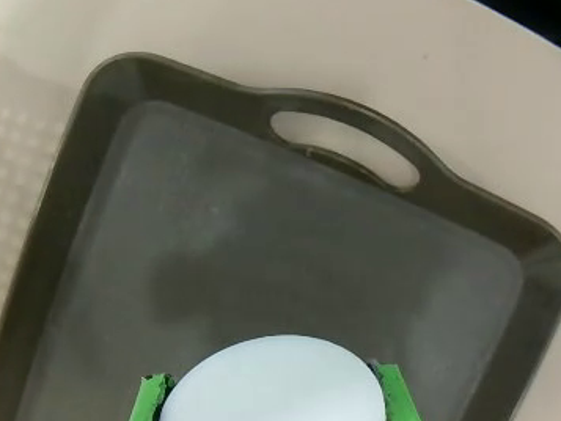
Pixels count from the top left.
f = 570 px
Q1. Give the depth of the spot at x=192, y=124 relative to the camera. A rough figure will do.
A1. 31 centimetres

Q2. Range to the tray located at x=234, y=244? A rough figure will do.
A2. 31 centimetres

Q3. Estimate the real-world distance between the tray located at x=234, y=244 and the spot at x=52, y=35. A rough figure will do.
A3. 17 centimetres

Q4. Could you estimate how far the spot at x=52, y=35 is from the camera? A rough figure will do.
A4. 33 centimetres

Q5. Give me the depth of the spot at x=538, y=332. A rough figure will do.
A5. 29 centimetres

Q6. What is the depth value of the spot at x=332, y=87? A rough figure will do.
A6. 32 centimetres

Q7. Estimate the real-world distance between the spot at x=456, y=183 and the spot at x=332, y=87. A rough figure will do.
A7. 9 centimetres

